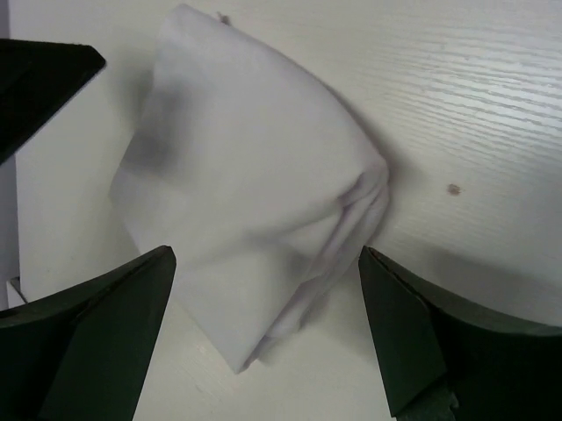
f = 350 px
- Could you check which is nearer to the camera, point [19, 17] or point [116, 231]?
= point [116, 231]
- Could you check which is nearer to the camera, point [17, 118] or point [114, 362]?
= point [114, 362]
- Could you check which is nearer to the camera, point [75, 388] or point [466, 211]?
= point [75, 388]
- Depth estimate for point [485, 276], please. In inches, please. Digits only.
= 6.8
